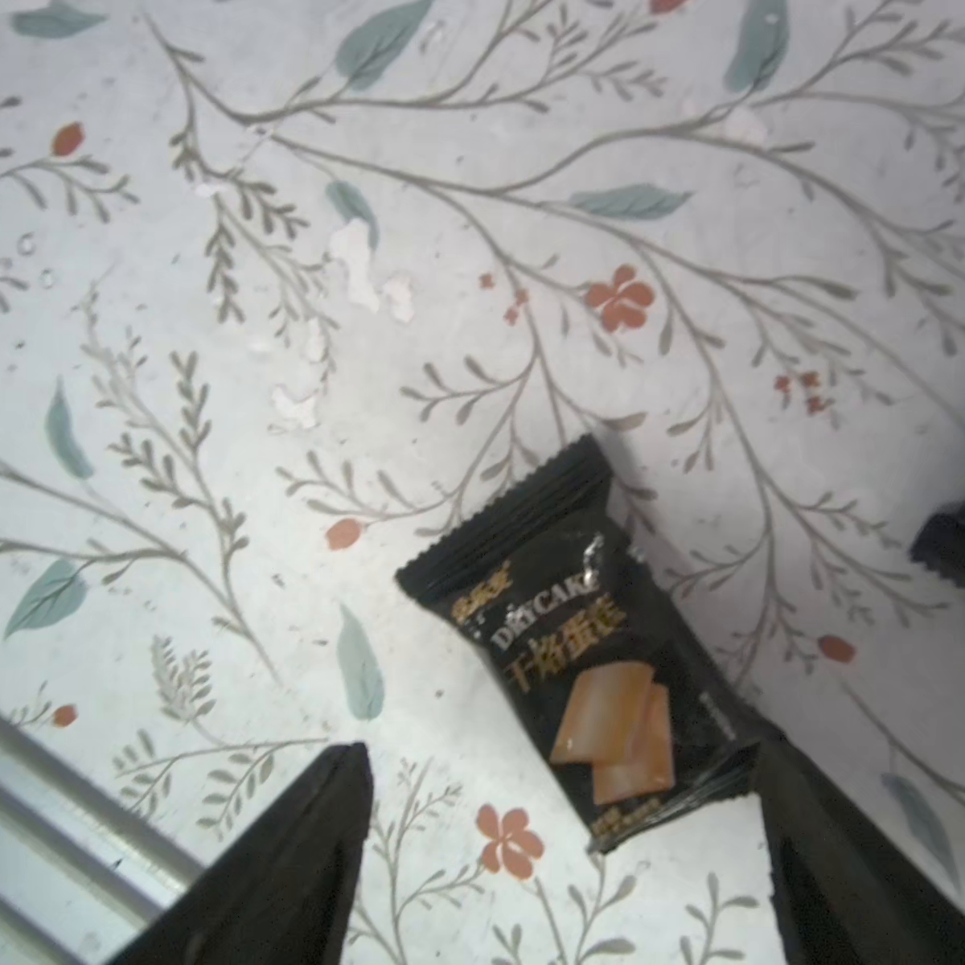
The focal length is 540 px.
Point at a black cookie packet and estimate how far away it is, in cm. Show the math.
Location: (644, 732)
Endpoints: (490, 504), (705, 802)
Apparent size = √((705 − 490)² + (802 − 504)²) = 367 px
Physical size ≈ 8.0 cm
Distance from the camera = focal length × physical size / apparent size = 540 × 8.0 / 367 = 11.8 cm
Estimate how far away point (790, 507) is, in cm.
12.8
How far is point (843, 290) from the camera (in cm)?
12.5
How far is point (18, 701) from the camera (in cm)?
16.4
